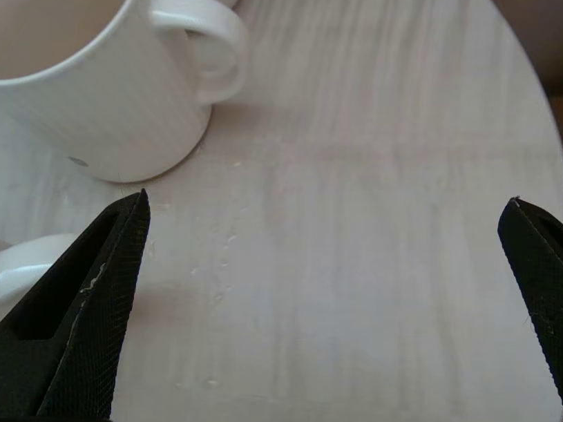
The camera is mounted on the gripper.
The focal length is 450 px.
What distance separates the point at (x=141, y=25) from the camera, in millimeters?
Roughly 186 millimeters
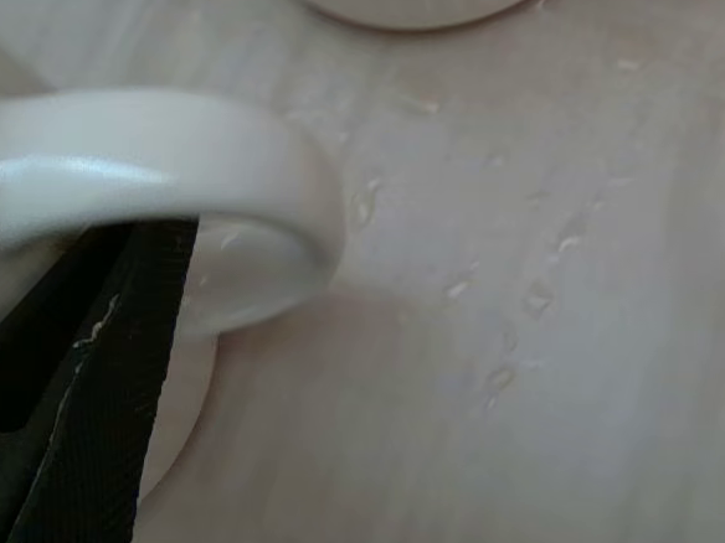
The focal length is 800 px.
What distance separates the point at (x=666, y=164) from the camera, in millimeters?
Roughly 159 millimeters
